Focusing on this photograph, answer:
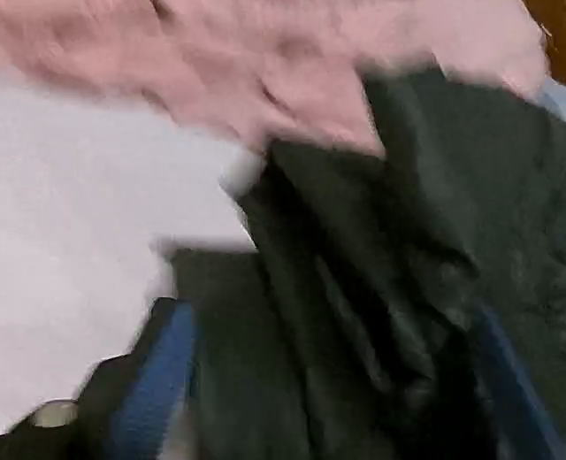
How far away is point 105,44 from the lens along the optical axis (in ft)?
1.843

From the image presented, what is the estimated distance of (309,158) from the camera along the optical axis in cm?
18.8

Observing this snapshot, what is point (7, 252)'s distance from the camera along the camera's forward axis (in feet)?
0.980

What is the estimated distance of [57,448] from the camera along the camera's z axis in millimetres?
72

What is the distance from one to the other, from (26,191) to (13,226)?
0.047m

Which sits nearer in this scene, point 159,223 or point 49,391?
point 49,391

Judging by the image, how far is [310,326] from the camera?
149mm

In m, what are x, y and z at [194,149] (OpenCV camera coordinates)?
(-0.082, -0.072, 0.491)

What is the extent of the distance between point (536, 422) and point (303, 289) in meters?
0.095

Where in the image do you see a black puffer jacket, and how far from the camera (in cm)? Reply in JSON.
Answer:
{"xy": [509, 213], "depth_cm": 15.6}

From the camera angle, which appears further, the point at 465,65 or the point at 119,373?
the point at 465,65

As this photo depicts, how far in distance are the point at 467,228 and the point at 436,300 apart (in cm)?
2.4

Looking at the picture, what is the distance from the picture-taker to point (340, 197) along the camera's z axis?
0.554 feet

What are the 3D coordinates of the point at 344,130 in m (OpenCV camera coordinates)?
(0.060, -0.097, 0.522)

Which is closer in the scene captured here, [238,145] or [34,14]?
[238,145]

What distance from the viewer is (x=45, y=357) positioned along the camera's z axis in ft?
0.776

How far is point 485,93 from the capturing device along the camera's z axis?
175 mm

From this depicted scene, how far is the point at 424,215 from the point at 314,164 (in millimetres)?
55
